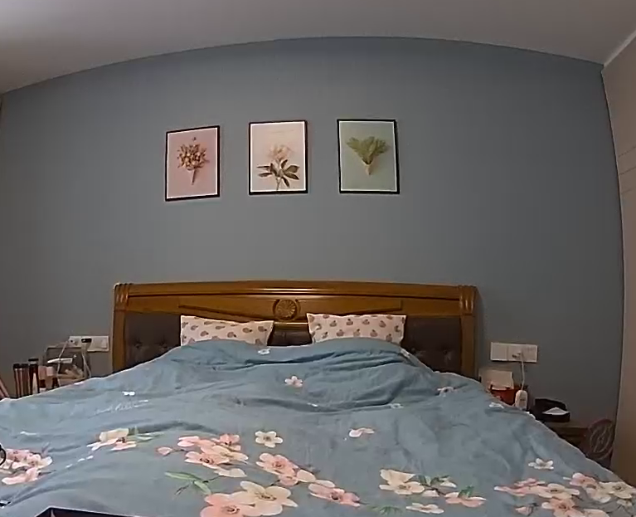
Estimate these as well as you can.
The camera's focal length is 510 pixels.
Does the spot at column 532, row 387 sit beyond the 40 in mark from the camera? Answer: Yep
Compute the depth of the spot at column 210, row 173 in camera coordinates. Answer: Roughly 2.613 m
